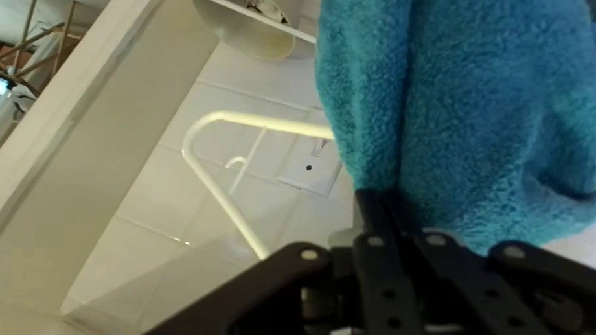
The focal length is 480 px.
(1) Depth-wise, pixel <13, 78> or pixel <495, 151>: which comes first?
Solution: Pixel <495, 151>
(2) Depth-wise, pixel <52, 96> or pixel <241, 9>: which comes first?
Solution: Pixel <241, 9>
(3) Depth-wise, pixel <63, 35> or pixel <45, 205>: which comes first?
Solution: Pixel <45, 205>
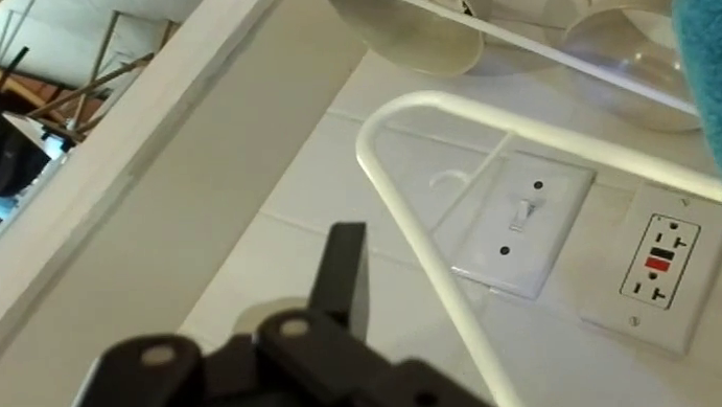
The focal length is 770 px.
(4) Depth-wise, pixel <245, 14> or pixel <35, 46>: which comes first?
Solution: Pixel <245, 14>
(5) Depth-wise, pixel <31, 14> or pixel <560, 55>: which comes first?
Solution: Pixel <560, 55>
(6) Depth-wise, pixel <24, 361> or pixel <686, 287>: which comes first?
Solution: Pixel <686, 287>
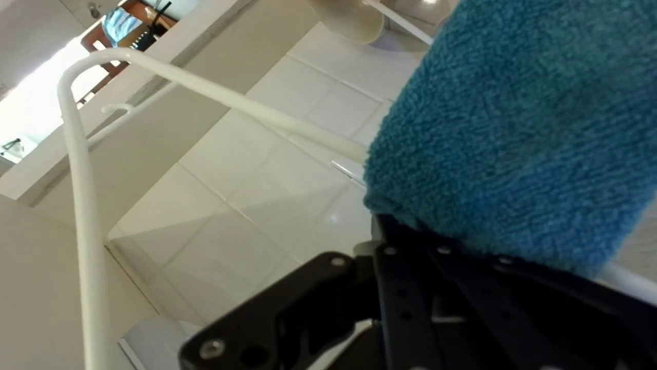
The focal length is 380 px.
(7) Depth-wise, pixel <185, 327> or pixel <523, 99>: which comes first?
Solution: Pixel <523, 99>
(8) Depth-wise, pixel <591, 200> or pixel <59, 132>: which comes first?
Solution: Pixel <591, 200>
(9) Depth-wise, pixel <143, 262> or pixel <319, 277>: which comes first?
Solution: Pixel <319, 277>
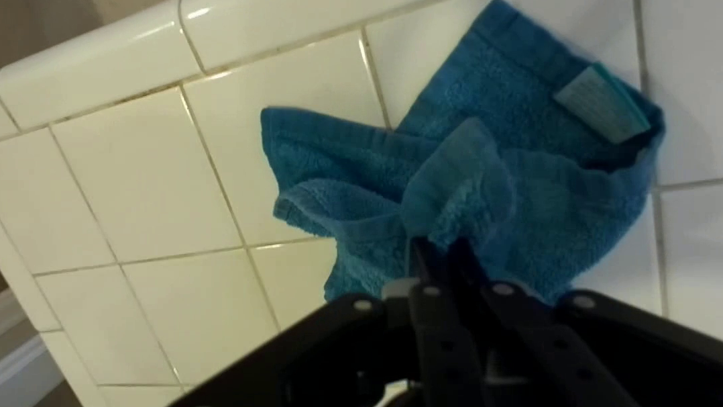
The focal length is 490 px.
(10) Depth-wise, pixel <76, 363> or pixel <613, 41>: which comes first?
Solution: Pixel <613, 41>
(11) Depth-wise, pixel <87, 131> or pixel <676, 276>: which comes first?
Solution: Pixel <676, 276>
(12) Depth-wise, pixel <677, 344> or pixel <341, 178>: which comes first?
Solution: Pixel <677, 344>
